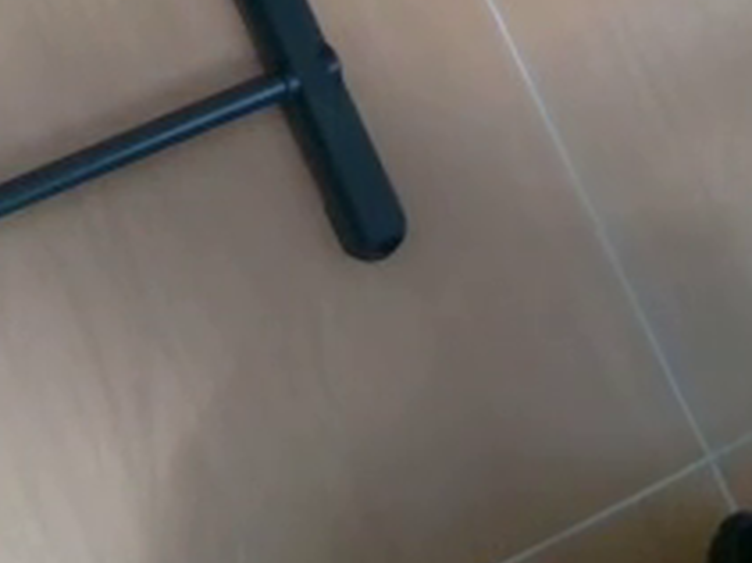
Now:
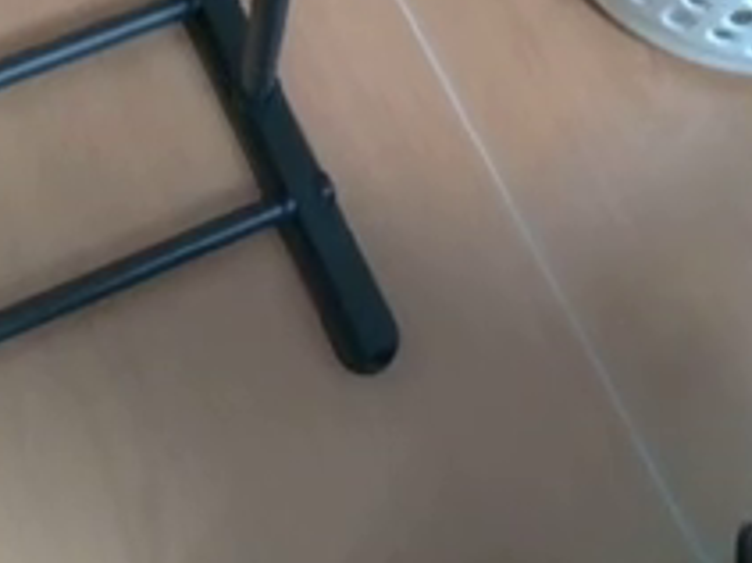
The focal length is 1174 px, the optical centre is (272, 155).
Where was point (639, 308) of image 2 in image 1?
[660, 195]
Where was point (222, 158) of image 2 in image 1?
[219, 26]
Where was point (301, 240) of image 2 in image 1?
[303, 119]
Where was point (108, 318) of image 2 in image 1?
[97, 199]
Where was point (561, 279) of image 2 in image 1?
[579, 163]
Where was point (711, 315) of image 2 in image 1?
[734, 203]
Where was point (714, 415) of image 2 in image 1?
[731, 308]
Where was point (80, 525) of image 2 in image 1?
[69, 414]
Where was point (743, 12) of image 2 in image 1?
out of view
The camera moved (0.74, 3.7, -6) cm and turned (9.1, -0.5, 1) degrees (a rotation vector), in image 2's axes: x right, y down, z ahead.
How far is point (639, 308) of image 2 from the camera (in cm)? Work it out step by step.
Same point in image 1: (660, 195)
Lens distortion: small
Corrected for the turn = (660, 195) rotated by (-9.1, 0.5, -1) degrees = (681, 378)
Parallax in y = 378 − 308 = 70 px
Pixels from centre = 378 − 155 = 223 px
Depth = (focal length × move down − pixels from centre × move ahead) / parallax = (1174 × 3.7 − 223 × (-6)) / 70 = (4343.8 − (-1338)) / 70 = 5681.8 / 70 = 81.2 cm
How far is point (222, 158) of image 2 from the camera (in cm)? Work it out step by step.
Same point in image 1: (219, 26)
Lens distortion: small
Corrected for the turn = (219, 26) rotated by (-9.1, 0.5, -1) degrees = (229, 214)
Parallax in y = 214 − 158 = 56 px
Pixels from centre = 214 − 155 = 59 px
Depth = (focal length × move down − pixels from centre × move ahead) / parallax = (1174 × 3.7 − 59 × (-6)) / 56 = (4343.8 − (-354)) / 56 = 4697.8 / 56 = 83.9 cm
